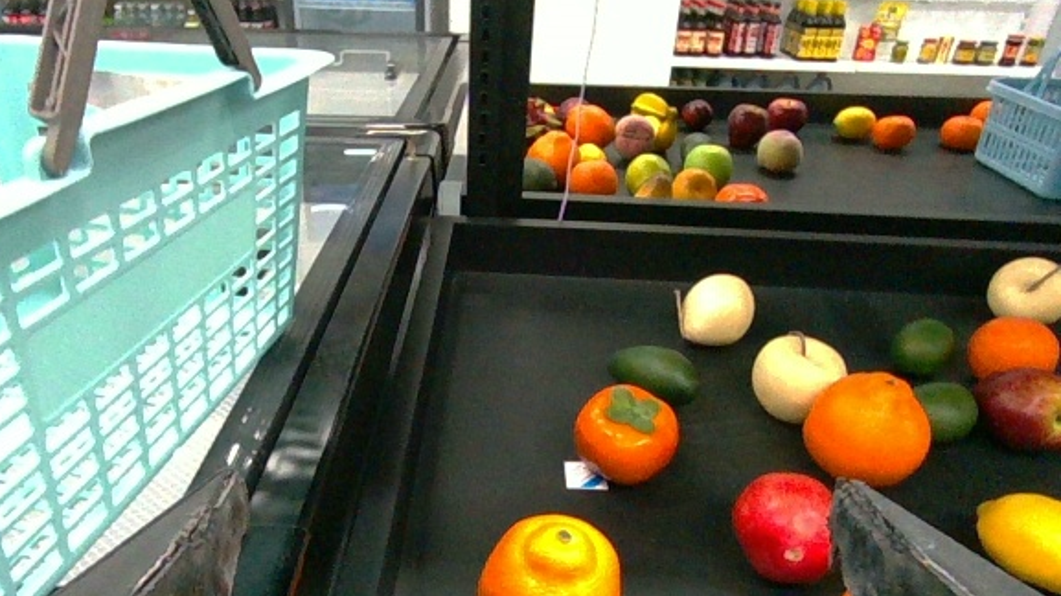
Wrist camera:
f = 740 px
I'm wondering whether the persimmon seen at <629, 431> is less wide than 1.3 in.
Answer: no
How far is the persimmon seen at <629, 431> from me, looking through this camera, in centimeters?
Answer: 59.7 cm
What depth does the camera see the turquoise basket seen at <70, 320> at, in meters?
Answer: 0.288 m
